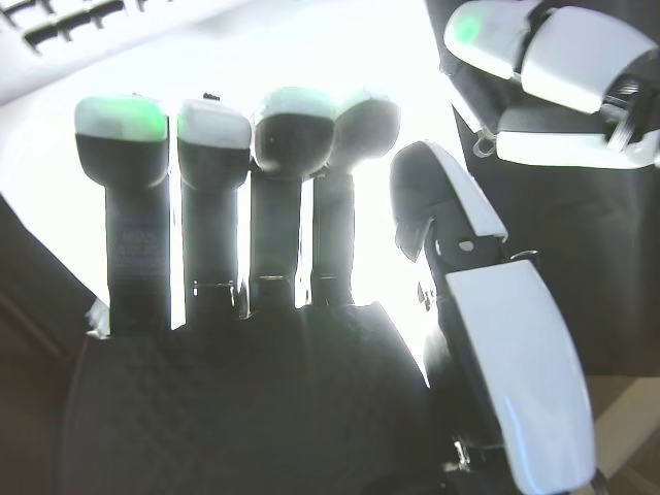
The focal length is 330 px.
In the real scene, the spot at pixel (616, 205) and the spot at pixel (624, 201) are separated by 18 mm, point to point.
The depth of the spot at pixel (616, 205) is 696 mm.
The camera depth at the spot at pixel (624, 201) is 690 mm.
